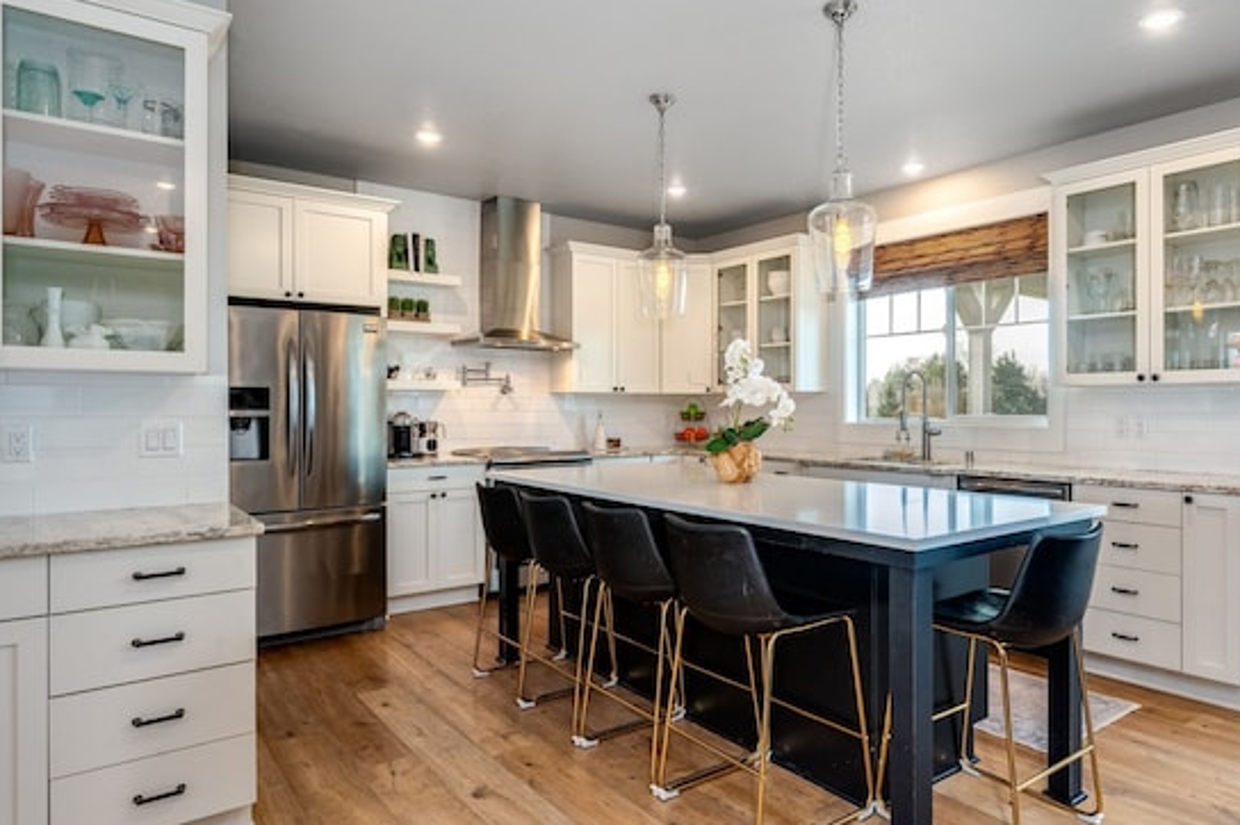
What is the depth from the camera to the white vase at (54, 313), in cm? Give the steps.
Edge pixels: (53, 286), (52, 348)
Real size across the line of sight: about 18.1 cm
Size in pixels = sqrt((53 - 52)^2 + (348 - 286)^2) = 62 px
Focal length: about 790 px
Depth = focal length * real size / size in pixels = 790 * 18.1 / 62 = 230.6 cm
